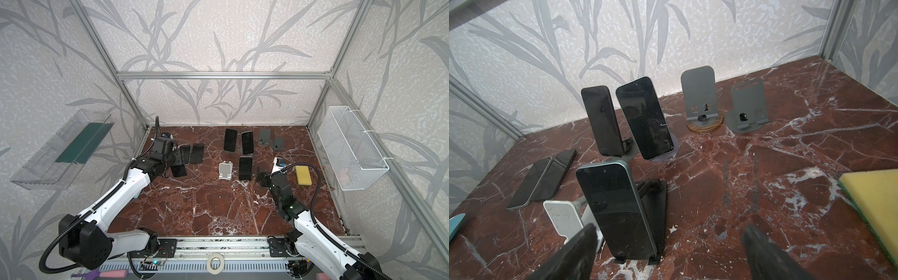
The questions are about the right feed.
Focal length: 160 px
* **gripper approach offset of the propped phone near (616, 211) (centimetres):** 8.1
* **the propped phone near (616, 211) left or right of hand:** left
